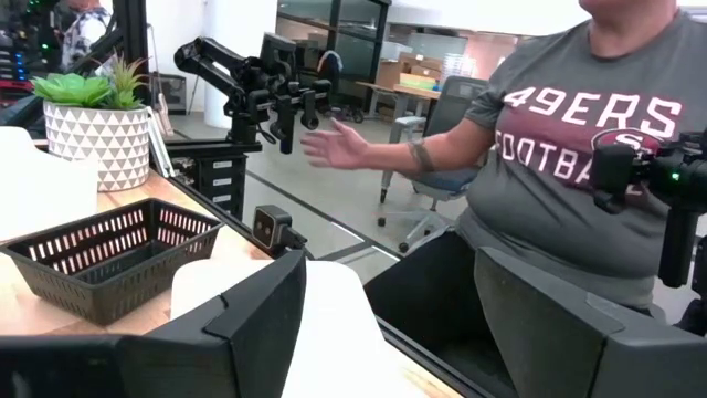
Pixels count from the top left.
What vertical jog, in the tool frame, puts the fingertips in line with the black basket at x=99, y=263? 135 millimetres down
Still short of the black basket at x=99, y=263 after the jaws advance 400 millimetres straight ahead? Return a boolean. False
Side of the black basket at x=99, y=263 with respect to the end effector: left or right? Left
